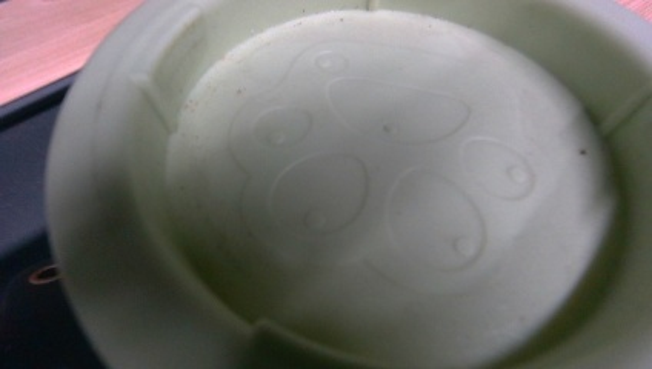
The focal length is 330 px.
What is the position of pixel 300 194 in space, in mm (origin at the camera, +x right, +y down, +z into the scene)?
(-6, 3, 84)

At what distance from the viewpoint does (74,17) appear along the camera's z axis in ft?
0.717

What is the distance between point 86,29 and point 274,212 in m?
0.220

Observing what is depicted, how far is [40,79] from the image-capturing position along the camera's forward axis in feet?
0.618

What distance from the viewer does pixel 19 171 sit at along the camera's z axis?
14.1cm

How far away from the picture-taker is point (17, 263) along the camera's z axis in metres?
0.117

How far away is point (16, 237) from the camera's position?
12.5cm

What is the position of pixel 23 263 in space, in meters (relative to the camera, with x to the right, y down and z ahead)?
(-0.105, 0.028, 0.116)

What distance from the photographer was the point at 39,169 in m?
0.142

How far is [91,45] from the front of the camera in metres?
0.205

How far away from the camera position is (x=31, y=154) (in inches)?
5.75

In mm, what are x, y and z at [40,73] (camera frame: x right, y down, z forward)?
(-164, -64, 191)

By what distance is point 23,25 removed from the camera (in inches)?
8.41
